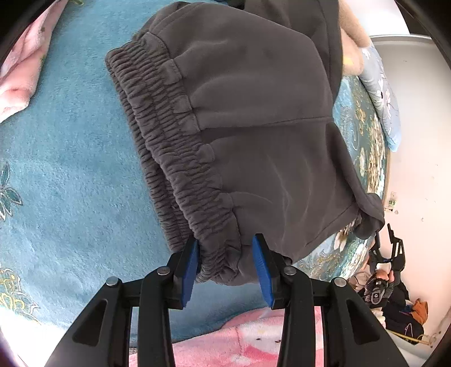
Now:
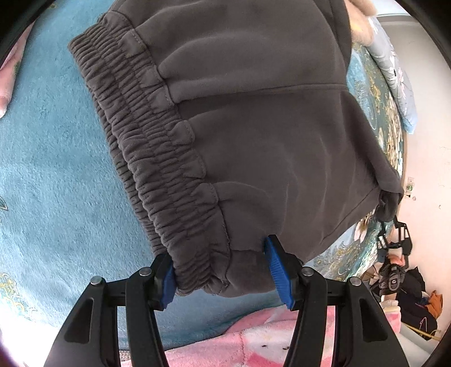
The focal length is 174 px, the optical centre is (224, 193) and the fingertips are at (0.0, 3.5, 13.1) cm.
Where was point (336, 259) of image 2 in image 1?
[317, 265]
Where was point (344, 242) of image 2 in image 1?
[324, 250]
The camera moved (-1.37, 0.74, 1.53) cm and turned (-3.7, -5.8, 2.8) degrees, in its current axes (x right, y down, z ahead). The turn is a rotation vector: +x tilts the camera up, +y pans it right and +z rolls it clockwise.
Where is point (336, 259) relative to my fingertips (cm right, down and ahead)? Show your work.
Same point in image 1: (317, 265)
Lens distortion: too large to triangulate
Depth by eye ≈ 26.5 cm
Right of the camera ≈ 21.5 cm
Down from the camera ≈ 12.5 cm
Offset = (right, down, depth) − fingertips = (21.5, 12.5, 26.5) − (0.0, 3.5, 13.1) = (21.5, 9.0, 13.4) cm
Is that point where the fingertips would close? no
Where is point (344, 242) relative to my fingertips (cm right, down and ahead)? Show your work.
Same point in image 1: (324, 250)
Lens distortion: too large to triangulate
Depth by eye ≈ 26.1 cm
Right of the camera ≈ 22.4 cm
Down from the camera ≈ 9.0 cm
Offset = (right, down, depth) − fingertips = (22.4, 9.0, 26.1) − (0.0, 3.5, 13.1) = (22.4, 5.5, 13.0) cm
Is that point where the fingertips would close? no
